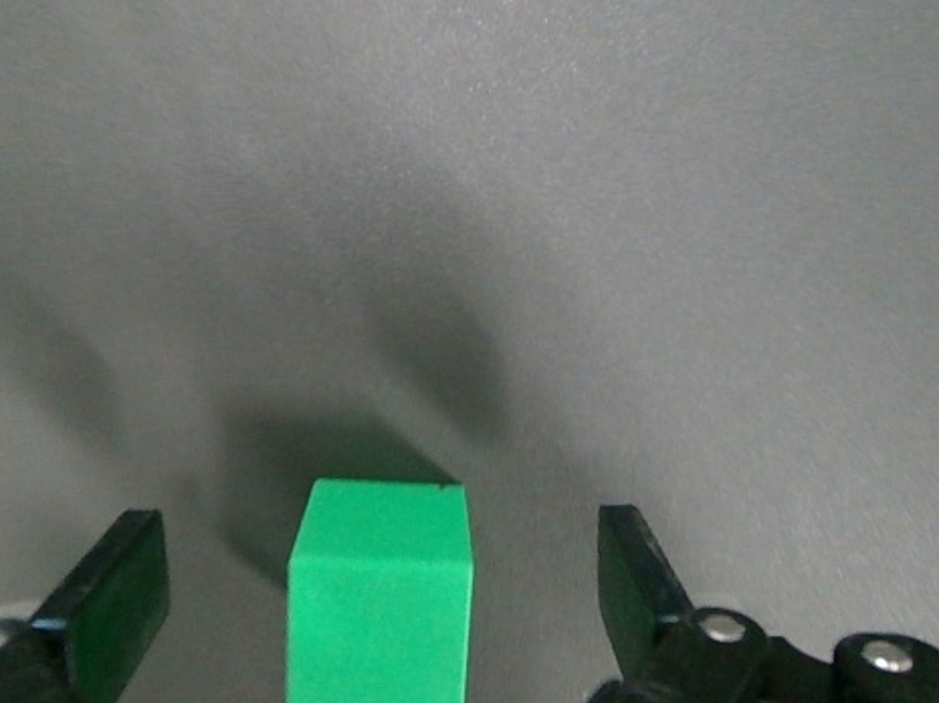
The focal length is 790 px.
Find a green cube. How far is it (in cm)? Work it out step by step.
Pixel: (380, 562)
Opposite edges: (290, 600), (469, 607)
Apparent size = √((469 − 290)² + (607 − 600)²) = 179 px
True size ≈ 3.3 cm
Distance = focal length × true size ÷ apparent size = 790 × 3.3 ÷ 179 = 14.6 cm
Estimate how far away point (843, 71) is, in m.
0.16
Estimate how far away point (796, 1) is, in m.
0.16
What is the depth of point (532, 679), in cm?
18.5
